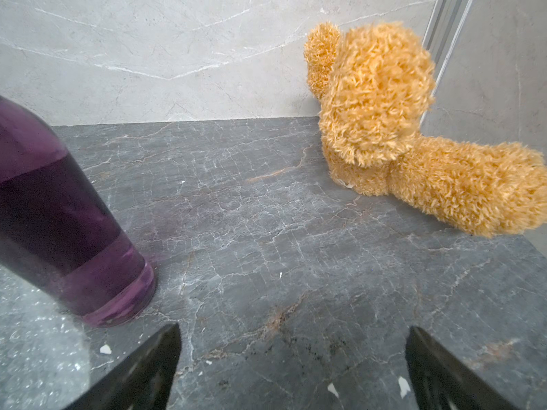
Moving straight along its axis, the tool tip reaches the level of the teddy bear near (405, 135) after 8 centimeters.
The sideways and vertical offset from the gripper's axis to the bottle near (50, 213) is 12 centimeters left and 3 centimeters up.
To point right at the teddy bear near (405, 135), I need to shift 6 centimeters right and 6 centimeters up.
